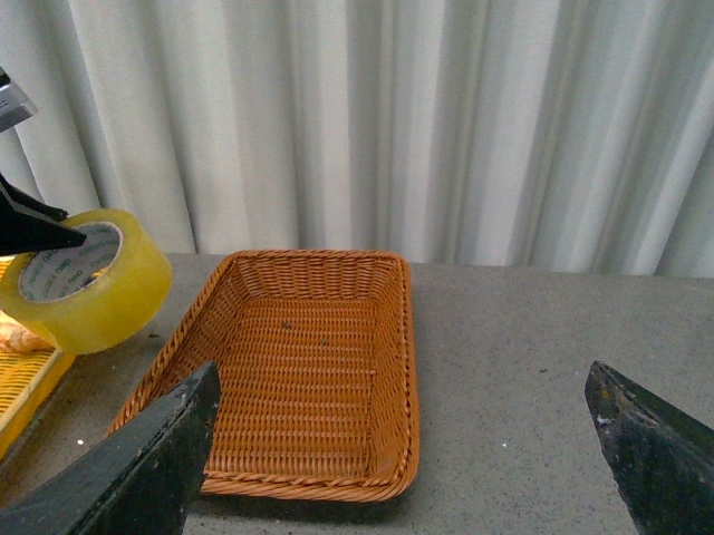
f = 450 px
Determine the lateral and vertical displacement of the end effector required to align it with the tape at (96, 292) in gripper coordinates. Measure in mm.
left 195 mm, down 100 mm
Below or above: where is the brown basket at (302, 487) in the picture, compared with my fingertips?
below
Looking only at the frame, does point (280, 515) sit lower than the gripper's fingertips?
yes
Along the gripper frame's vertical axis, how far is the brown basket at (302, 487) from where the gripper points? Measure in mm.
down 214 mm
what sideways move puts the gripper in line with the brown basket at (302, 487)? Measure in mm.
left 47 mm
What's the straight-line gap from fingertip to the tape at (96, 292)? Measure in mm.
288 mm
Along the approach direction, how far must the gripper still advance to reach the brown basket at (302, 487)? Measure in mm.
115 mm
